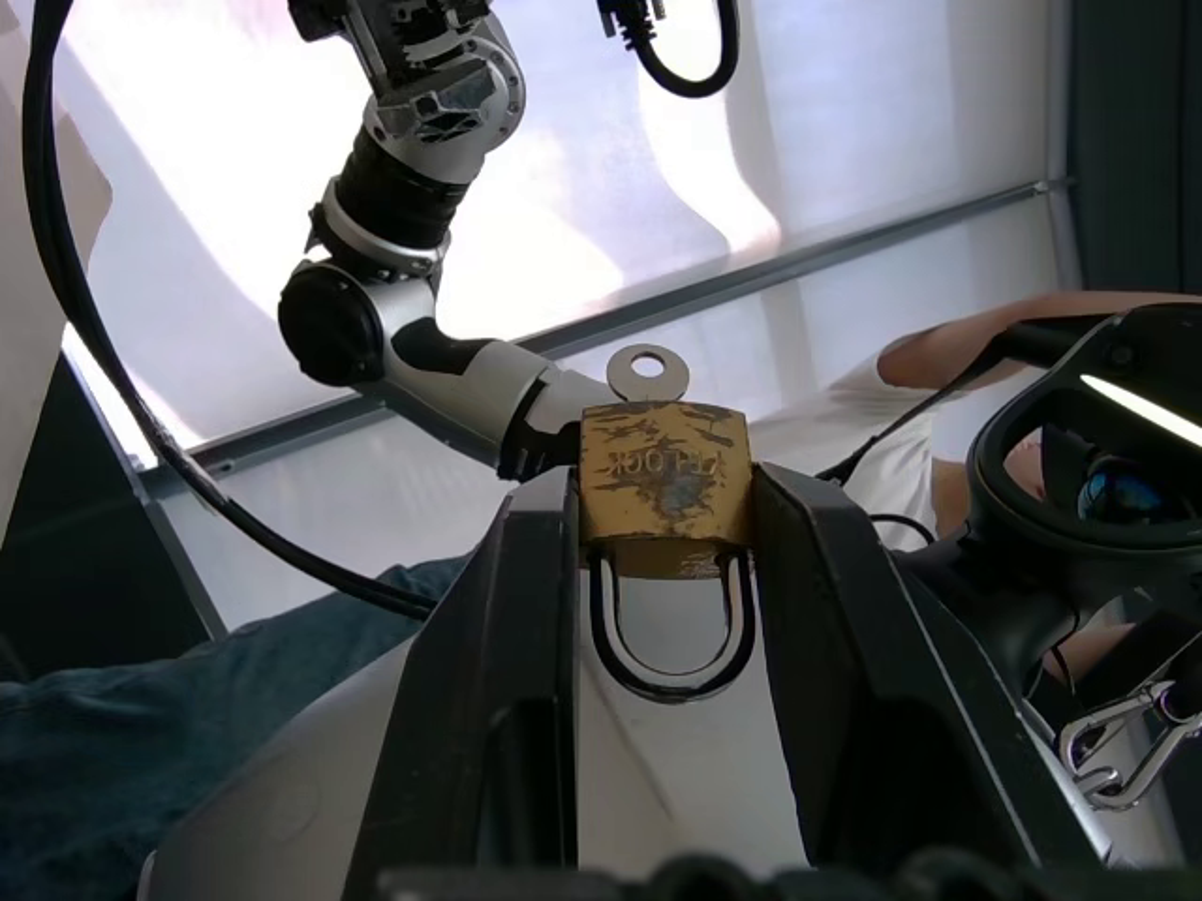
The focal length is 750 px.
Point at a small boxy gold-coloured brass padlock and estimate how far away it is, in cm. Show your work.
Position in the image: (665, 460)
Edges: (581, 461), (750, 461)
Apparent size = 750 − 581 = 169 px
Physical size ≈ 2.4 cm
Distance from the camera = focal length × physical size / apparent size = 750 × 2.4 / 169 = 10.7 cm
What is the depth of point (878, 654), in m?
0.066
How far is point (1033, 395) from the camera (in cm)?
24.6
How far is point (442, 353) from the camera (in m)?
0.386
